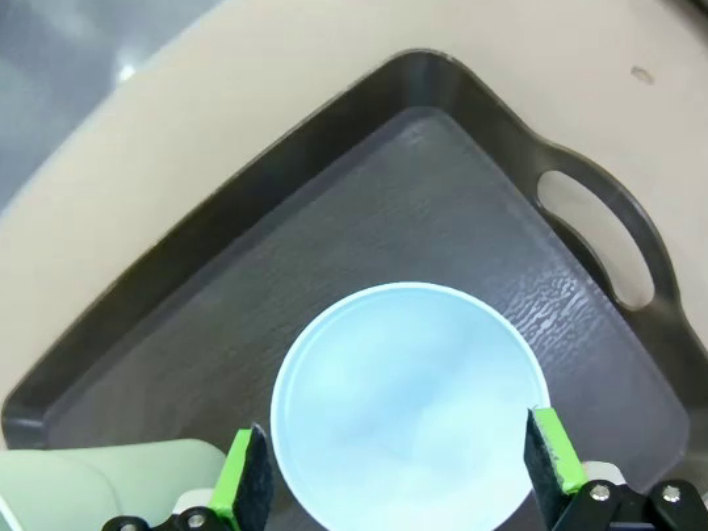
Say the depth of the light blue bowl at (401,418).
187 millimeters
Please compare the surface at (459,296) and the surface at (289,233) and say which is nearer to the camera.
The surface at (459,296)
Determine whether the surface at (113,440) is positioned at a distance of less than 400 millimeters from the camera. Answer yes or no.
Yes
